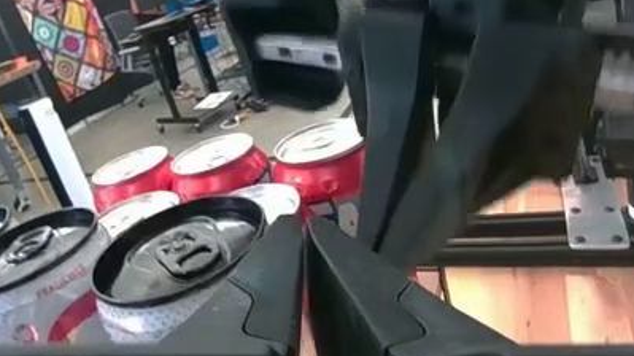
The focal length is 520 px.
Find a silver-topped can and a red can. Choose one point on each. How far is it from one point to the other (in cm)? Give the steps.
Silver-topped can: at (172, 256), depth ≈ 15.1 cm
Red can: at (132, 175), depth ≈ 33.5 cm
Gap in the image plane ≈ 5.7 cm
Depth gap = 33.5 − 15.1 = 18.4 cm
Distance = √(gap in the image plane² + depth gap²) = √(5.7² + 18.4²) = 19.3 cm
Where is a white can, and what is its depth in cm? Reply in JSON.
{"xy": [19, 285], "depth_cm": 16.3}
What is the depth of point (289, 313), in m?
0.065
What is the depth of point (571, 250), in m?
0.506
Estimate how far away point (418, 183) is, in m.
0.138
